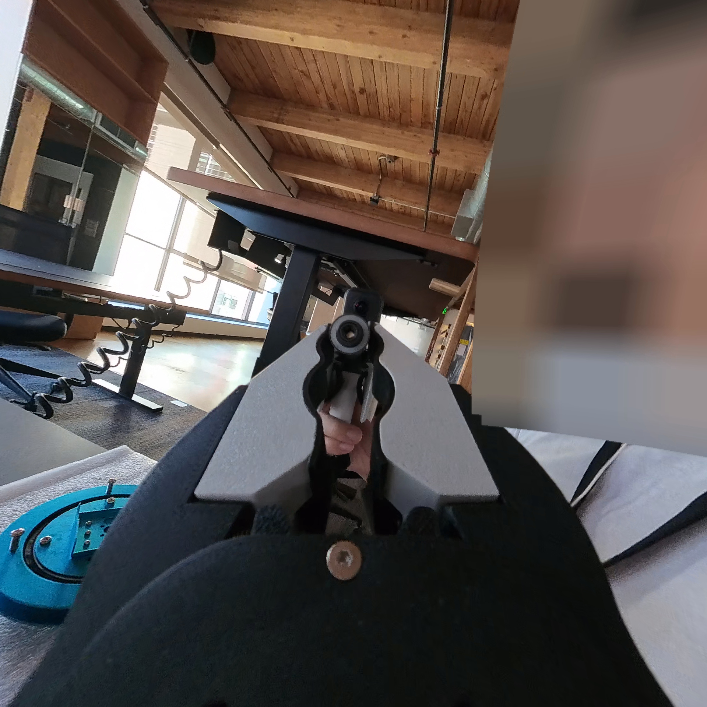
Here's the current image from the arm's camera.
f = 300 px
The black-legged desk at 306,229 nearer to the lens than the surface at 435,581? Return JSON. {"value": false}
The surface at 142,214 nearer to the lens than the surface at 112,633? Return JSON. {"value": false}
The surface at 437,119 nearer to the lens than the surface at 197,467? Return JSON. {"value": false}
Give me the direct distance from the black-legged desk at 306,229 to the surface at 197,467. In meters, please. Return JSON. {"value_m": 0.7}
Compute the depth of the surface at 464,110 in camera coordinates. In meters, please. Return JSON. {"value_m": 3.1}
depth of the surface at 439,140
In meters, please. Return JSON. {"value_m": 3.4}
